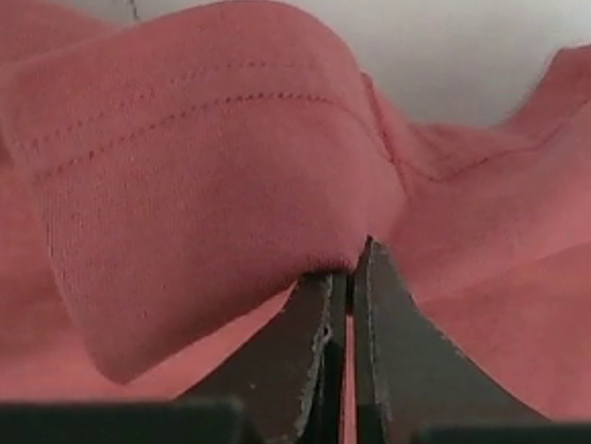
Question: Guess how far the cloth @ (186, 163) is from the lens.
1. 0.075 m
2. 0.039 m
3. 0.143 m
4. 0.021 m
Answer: 3

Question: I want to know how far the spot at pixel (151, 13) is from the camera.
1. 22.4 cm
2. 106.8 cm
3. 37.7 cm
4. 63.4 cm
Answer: 1

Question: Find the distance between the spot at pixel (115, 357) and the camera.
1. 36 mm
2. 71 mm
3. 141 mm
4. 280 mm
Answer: 3

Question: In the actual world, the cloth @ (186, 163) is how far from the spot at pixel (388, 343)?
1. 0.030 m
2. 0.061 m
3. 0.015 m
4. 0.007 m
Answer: 2

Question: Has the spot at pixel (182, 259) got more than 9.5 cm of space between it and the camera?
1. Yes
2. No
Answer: 1

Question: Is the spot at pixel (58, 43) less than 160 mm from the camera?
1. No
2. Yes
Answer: 1

